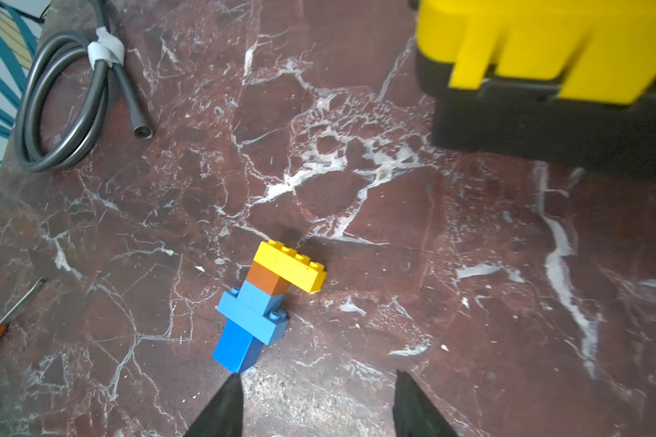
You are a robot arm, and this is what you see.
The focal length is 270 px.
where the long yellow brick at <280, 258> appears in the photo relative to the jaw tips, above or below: Above.
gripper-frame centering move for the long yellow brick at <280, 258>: Left: 3.7 cm, then down: 4.3 cm.
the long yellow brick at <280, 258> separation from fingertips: 16.2 cm.
